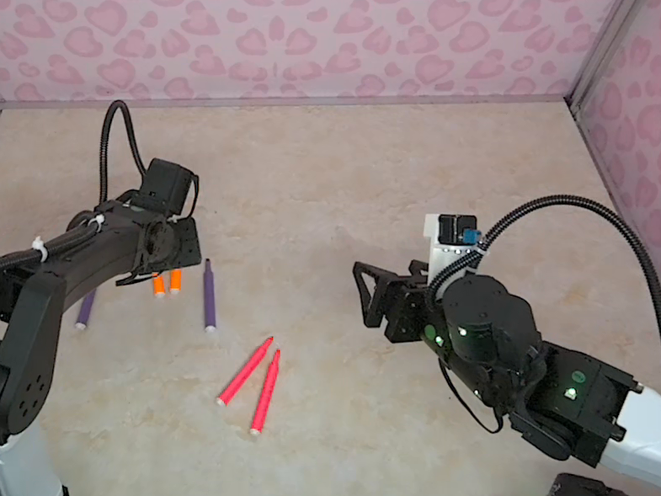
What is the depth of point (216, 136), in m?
1.182
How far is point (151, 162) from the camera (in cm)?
79.2
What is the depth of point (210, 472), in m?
0.813
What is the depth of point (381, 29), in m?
1.141
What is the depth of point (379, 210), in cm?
107.2
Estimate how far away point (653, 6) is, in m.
1.051
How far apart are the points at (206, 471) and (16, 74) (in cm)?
79.4
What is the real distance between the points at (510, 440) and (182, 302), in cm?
49.3
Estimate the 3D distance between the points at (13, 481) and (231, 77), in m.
0.814
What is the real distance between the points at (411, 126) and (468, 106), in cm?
13.1
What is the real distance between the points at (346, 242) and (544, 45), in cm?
54.0
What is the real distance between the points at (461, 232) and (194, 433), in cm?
46.0
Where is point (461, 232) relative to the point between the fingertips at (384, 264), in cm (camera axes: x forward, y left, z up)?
-11.7, -5.3, 5.3
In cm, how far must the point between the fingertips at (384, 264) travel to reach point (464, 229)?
14.0
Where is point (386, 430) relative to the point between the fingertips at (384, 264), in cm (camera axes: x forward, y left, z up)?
8.8, -2.2, -23.7
